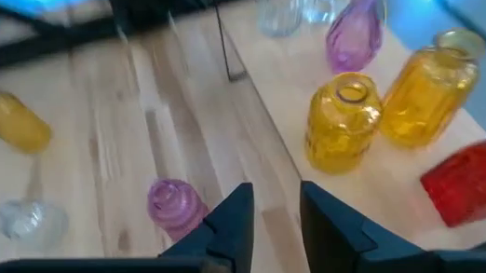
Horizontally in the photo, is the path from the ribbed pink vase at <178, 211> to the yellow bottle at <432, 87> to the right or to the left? right
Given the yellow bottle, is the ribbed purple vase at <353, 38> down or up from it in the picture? up
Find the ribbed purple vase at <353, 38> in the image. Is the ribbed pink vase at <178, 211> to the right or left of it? left
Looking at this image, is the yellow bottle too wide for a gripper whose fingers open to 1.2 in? yes
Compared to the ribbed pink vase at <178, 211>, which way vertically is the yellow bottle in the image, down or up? up
